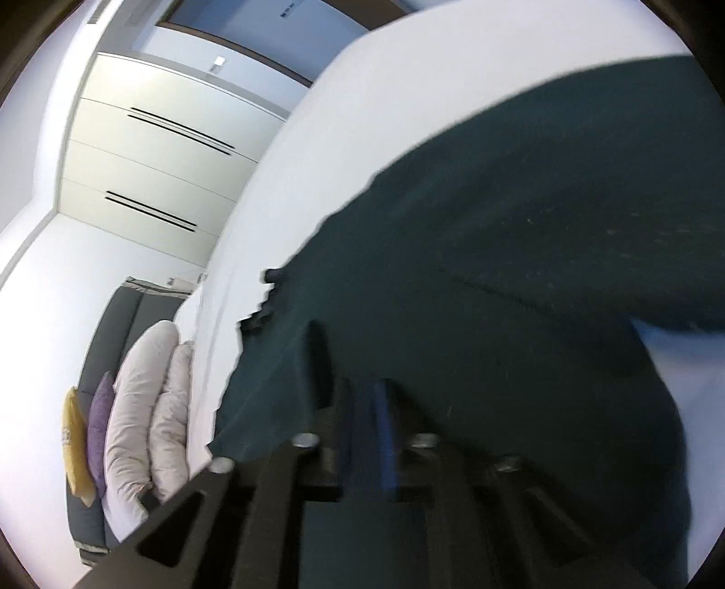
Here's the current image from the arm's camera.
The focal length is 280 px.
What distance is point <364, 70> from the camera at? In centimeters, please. 38.2 cm
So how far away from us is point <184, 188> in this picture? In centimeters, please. 194.4 cm
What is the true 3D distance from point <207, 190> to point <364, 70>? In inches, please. 87.1 in
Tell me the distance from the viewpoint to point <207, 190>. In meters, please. 2.043 m
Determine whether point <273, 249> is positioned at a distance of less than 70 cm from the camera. Yes
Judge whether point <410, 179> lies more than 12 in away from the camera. No
